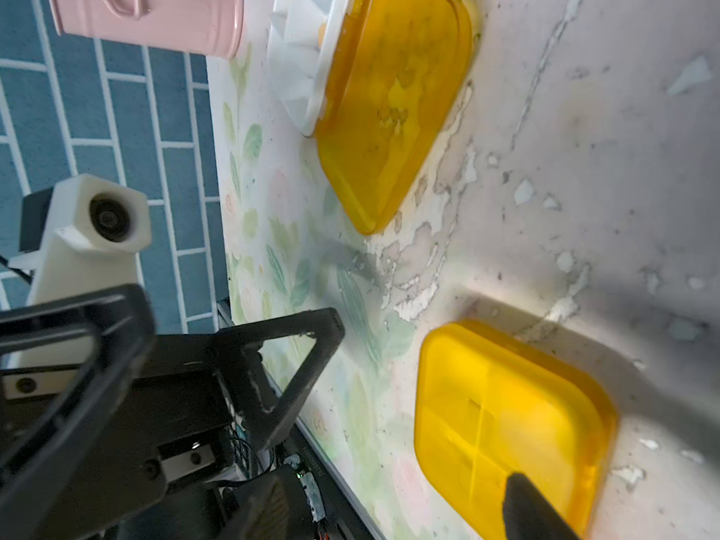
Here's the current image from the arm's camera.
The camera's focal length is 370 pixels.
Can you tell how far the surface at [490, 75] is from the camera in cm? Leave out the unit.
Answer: 12.5
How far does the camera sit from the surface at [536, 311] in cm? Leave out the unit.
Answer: 12.3
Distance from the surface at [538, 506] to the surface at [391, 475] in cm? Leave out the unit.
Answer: 16.1
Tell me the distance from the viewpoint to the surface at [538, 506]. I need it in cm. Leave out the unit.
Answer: 7.5
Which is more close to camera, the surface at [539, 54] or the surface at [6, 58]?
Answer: surface at [539, 54]
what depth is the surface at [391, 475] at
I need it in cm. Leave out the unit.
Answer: 21.9
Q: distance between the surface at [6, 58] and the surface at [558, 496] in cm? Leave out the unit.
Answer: 55.1
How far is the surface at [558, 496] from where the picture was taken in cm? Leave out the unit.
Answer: 10.1
